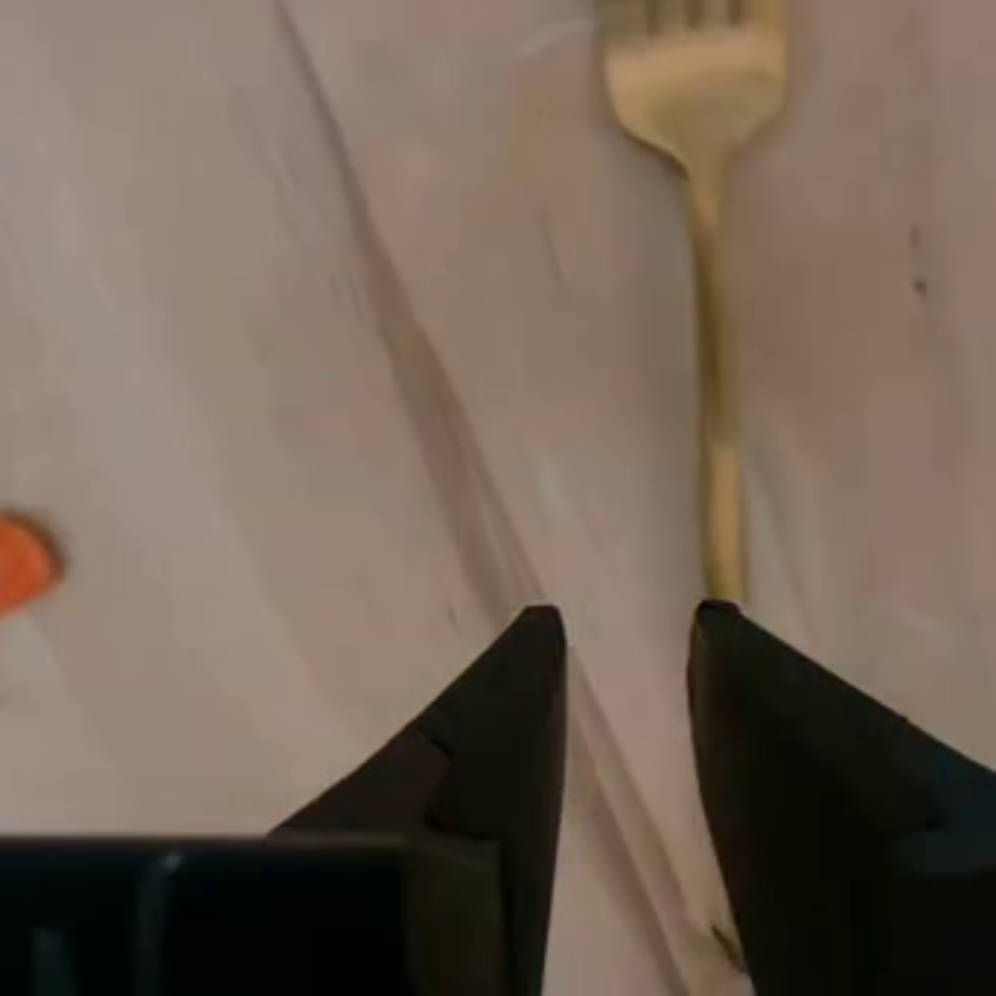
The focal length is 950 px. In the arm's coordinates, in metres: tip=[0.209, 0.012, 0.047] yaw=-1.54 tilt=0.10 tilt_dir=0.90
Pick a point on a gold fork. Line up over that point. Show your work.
Gold fork: at (691, 4)
Spot straight below the gripper: (632, 487)
Gap right in the picture ≈ 0.007 m
Gap up in the picture ≈ 0.076 m
Picture right, in the arm's axes = (cos(yaw), sin(yaw)) = (cos(-1.54), sin(-1.54)) = (0.031, -1.000)
Picture up, in the arm's axes = (-sin(yaw), cos(yaw)) = (1.000, 0.031)
Move = gap right × picture right + gap up × picture up = 0.007 × (0.031, -1.000) + 0.076 × (1.000, 0.031) = (0.076, -0.005) m
Target = tip + move = (0.209, 0.012) + (0.076, -0.005) = (0.285, 0.007) m
Length of the move = √(0.076² + (-0.005)²) = 0.076 m
Lined up before moving (within 0.02 m)? 0.076 ≥ 0.02, so no
